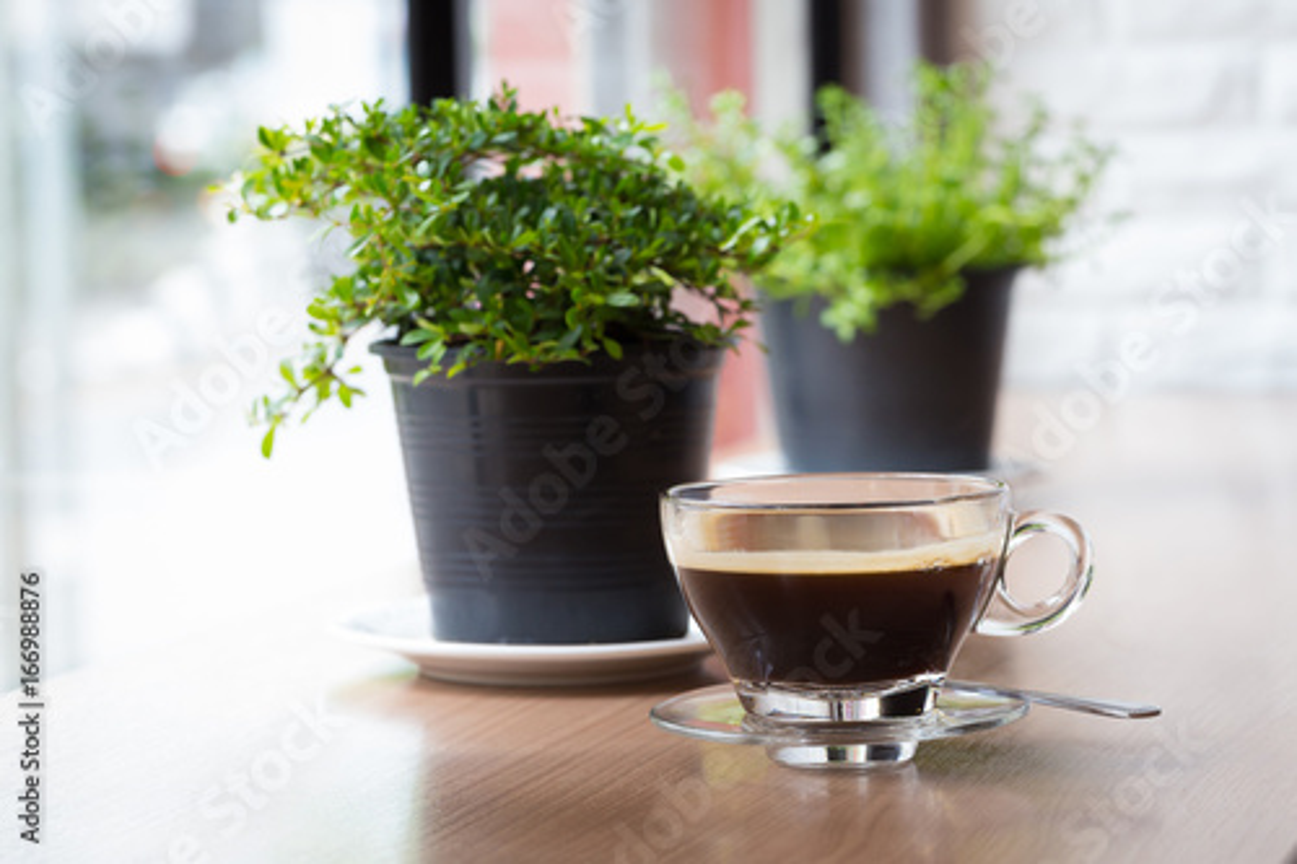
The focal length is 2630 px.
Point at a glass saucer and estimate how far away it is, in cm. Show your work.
Position in the image: (841, 740)
Endpoints: (657, 725), (1025, 712)
Apparent size = √((1025 − 657)² + (725 − 712)²) = 368 px
True size ≈ 10.1 cm
Depth = focal length × true size ÷ apparent size = 2630 × 10.1 ÷ 368 = 72.2 cm
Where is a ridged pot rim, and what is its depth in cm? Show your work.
Position in the image: (566, 369)
Endpoints: (385, 367), (722, 361)
Apparent size = √((722 − 385)² + (367 − 361)²) = 337 px
True size ≈ 10.7 cm
Depth = focal length × true size ÷ apparent size = 2630 × 10.7 ÷ 337 = 83.5 cm
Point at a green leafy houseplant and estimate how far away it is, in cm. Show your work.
Position in the image: (499, 240)
Endpoints: (229, 214), (779, 245)
Apparent size = √((779 − 229)² + (245 − 214)²) = 551 px
True size ≈ 17.3 cm
Depth = focal length × true size ÷ apparent size = 2630 × 17.3 ÷ 551 = 82.6 cm
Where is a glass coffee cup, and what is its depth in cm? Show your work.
Position in the image: (854, 585)
Endpoints: (683, 590), (1088, 574)
Apparent size = √((1088 − 683)² + (590 − 574)²) = 405 px
True size ≈ 11.2 cm
Depth = focal length × true size ÷ apparent size = 2630 × 11.2 ÷ 405 = 72.7 cm
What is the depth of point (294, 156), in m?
0.85
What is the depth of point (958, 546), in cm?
72.7
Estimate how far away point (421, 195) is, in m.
0.80
